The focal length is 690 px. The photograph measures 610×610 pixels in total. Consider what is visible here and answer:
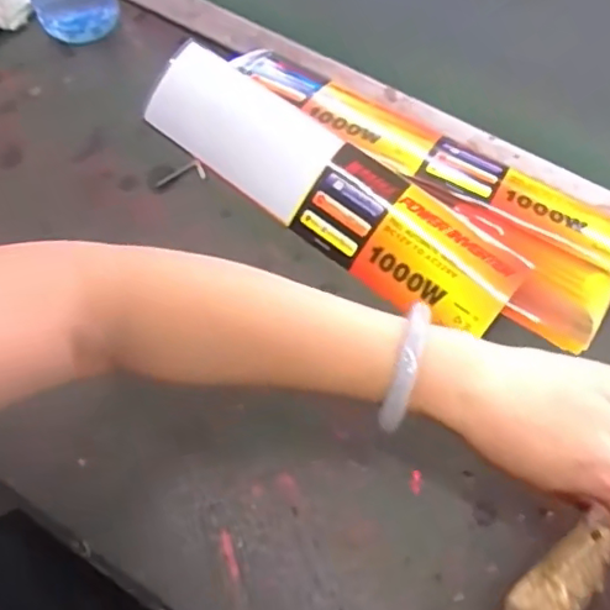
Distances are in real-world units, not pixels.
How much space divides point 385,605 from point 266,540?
8.1 centimetres

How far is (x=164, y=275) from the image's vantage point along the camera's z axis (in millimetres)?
365

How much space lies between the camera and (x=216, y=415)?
1.529 ft

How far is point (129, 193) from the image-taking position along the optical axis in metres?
0.545

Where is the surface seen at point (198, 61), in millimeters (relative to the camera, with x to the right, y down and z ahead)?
(-86, -198, 551)

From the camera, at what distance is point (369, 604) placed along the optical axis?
427 mm

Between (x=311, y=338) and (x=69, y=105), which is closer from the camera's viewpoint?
(x=311, y=338)

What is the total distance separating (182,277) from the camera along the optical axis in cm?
36.8

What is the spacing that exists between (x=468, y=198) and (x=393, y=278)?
0.281ft

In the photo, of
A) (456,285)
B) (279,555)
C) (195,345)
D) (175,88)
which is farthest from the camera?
(175,88)

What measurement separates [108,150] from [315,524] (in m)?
0.325

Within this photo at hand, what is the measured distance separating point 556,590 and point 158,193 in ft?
1.264

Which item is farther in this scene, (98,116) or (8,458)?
(98,116)

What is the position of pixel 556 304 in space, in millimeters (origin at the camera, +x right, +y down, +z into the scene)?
(179, -1, 488)

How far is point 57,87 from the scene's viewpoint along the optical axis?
58.7cm

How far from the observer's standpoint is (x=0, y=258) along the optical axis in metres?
0.341

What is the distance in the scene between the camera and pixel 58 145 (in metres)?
0.557

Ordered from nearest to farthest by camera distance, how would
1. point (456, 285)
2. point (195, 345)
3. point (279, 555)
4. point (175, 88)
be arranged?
point (195, 345)
point (279, 555)
point (456, 285)
point (175, 88)

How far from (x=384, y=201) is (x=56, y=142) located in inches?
10.58

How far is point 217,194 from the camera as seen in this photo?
544 mm

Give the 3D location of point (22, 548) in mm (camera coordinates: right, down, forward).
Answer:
(-237, 204, 610)

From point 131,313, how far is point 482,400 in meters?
0.185
